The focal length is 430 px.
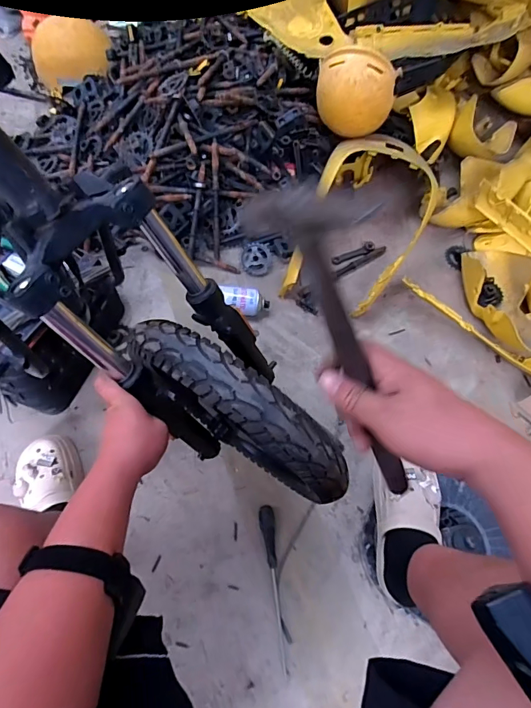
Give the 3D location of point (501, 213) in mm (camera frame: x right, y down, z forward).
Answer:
(617, -368, 1126)

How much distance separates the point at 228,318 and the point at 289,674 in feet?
2.244

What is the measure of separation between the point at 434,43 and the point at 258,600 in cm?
149.3

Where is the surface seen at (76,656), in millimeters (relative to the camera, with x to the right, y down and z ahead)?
(-136, 219, 311)

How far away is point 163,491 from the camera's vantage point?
2.999ft

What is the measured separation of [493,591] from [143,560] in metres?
0.771

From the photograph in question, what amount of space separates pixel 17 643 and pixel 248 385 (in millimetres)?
289

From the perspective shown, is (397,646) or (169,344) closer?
(169,344)

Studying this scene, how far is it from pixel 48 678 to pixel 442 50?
60.49 inches

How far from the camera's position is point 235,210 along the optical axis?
1.177 metres

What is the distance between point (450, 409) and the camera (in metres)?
0.288

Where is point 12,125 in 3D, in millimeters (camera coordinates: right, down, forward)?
(-820, -740, 1394)

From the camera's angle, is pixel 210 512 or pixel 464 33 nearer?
pixel 210 512

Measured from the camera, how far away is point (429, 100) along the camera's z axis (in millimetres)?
1316

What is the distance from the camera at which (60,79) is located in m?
1.405

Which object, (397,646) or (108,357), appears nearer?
(108,357)

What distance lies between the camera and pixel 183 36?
1.306m

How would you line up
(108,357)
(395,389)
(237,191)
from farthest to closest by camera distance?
(237,191)
(108,357)
(395,389)

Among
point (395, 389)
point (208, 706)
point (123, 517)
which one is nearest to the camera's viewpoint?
point (395, 389)

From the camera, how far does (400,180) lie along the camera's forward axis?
4.311ft

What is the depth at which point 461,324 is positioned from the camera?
1066 mm

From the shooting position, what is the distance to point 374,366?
32.6 centimetres

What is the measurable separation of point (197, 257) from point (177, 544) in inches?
27.89
